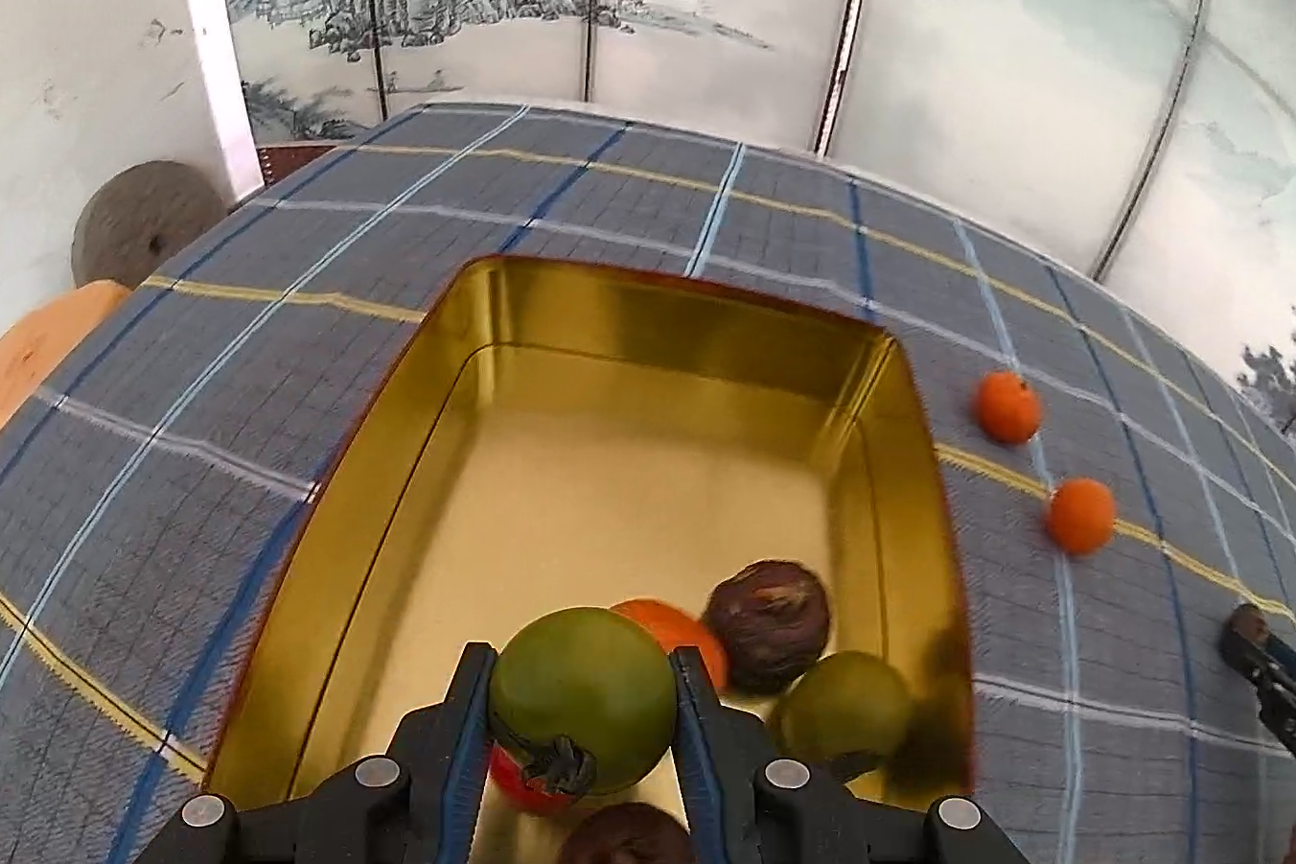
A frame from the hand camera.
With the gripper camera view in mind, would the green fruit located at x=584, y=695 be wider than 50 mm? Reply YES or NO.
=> NO.
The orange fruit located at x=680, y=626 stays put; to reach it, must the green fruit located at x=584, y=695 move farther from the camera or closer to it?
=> Farther.
